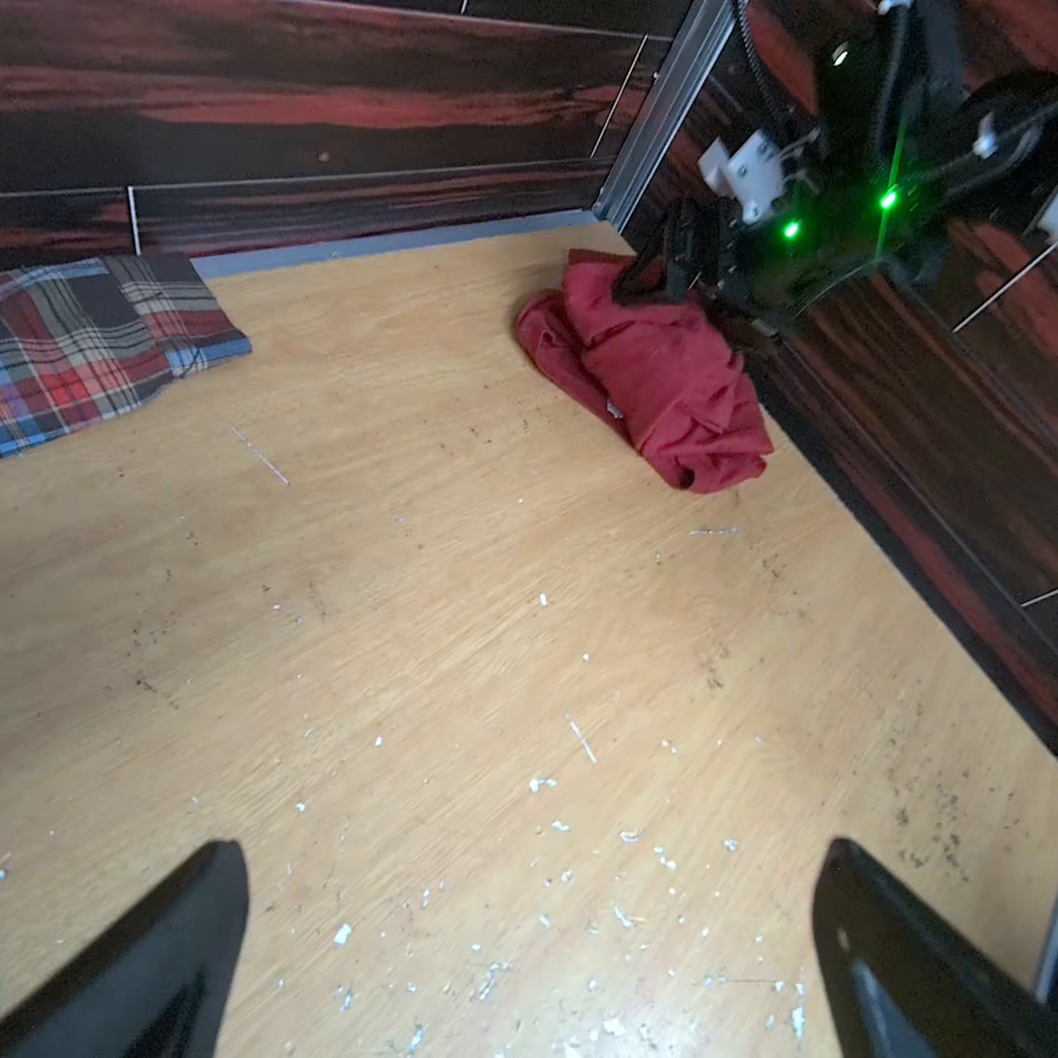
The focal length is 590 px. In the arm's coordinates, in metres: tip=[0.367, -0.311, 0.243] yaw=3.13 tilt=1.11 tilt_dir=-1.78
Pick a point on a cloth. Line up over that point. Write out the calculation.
Cloth: pixel (641, 361)
Where the gripper would land: (316, 942)
Error right in the image ≈ 0.181 m
Error up in the image ≈ 0.367 m
Image right, in the arm's axes = (cos(yaw), sin(yaw)) = (cos(3.13), sin(3.13)) = (-1.000, 0.012)
Image up, in the arm's axes = (-sin(yaw), cos(yaw)) = (-0.012, -1.000)
Move = error right × image right + error up × image up = 0.181 × (-1.000, 0.012) + 0.367 × (-0.012, -1.000) = (-0.185, -0.365) m
Target = tip + move = (0.367, -0.311) + (-0.185, -0.365) = (0.182, -0.676) m
Distance to move = √((-0.185)² + (-0.365)²) = 0.409 m
Already lined up (within 0.02 m)? 0.409 ≥ 0.02, so no
